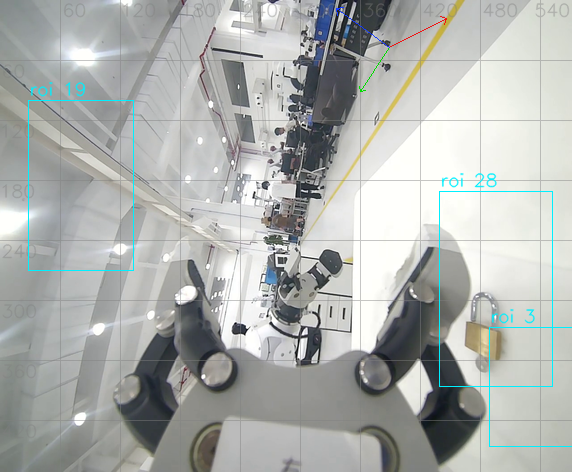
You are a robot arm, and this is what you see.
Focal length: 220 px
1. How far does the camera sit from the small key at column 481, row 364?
Approx. 25 cm.
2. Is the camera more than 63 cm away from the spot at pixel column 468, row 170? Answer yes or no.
No.
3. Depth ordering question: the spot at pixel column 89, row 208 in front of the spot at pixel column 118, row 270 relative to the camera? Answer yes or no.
Yes.
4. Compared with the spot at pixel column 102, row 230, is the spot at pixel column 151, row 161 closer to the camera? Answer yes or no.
No.
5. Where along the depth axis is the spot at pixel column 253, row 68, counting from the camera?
Approx. 522 cm.
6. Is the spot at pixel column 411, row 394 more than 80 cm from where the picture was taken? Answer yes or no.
No.
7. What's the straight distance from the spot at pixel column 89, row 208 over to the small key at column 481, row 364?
Approx. 391 cm.
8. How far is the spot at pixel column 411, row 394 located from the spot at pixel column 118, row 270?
Approx. 447 cm.
